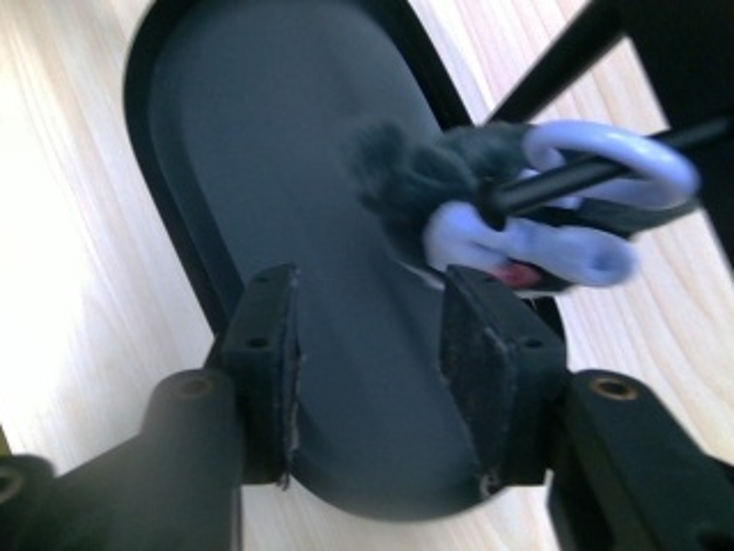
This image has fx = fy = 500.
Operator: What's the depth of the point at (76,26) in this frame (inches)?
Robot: about 10.2 in
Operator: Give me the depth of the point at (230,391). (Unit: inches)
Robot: about 2.7 in
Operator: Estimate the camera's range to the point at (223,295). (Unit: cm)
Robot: about 26.1 cm
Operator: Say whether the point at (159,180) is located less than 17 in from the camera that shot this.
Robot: yep
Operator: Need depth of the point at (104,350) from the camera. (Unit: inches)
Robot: about 10.2 in
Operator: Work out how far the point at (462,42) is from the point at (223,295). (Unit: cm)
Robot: about 18.6 cm
